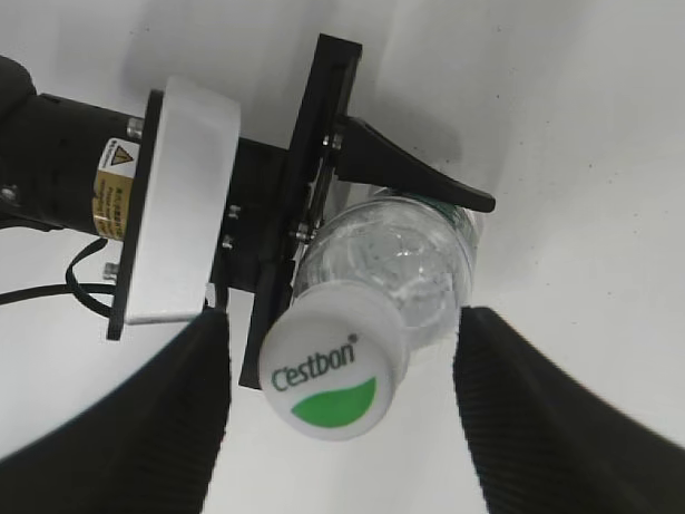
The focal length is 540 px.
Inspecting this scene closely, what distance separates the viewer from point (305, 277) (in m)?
0.194

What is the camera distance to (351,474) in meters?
0.350

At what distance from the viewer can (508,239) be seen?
0.993ft

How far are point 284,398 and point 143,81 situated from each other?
274mm

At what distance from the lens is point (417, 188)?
24.8cm

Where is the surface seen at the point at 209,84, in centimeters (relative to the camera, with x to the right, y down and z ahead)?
(-8.0, -10.4, 32.9)

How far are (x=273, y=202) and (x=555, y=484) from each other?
0.179 m

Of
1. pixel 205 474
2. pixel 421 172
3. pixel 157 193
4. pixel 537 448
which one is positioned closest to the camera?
pixel 537 448

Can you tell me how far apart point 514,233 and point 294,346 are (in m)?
0.203

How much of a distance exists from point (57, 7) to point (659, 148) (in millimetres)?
362

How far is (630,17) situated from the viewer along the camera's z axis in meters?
0.264

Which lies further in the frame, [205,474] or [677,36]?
[677,36]

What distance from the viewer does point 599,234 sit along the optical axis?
28.9cm

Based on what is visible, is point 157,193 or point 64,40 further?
point 64,40

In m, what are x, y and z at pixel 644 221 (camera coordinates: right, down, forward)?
(0.156, -0.019, 0.282)

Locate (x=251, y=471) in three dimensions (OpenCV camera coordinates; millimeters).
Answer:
(-60, 140, 369)

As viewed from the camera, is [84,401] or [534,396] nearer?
[534,396]

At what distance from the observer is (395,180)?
247mm

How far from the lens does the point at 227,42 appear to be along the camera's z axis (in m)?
0.321

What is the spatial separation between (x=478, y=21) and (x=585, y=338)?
180 mm

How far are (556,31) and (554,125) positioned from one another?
4.7 cm

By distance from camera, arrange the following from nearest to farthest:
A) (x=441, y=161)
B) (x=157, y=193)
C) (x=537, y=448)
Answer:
(x=537, y=448), (x=157, y=193), (x=441, y=161)

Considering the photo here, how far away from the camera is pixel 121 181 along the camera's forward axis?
9.43 inches
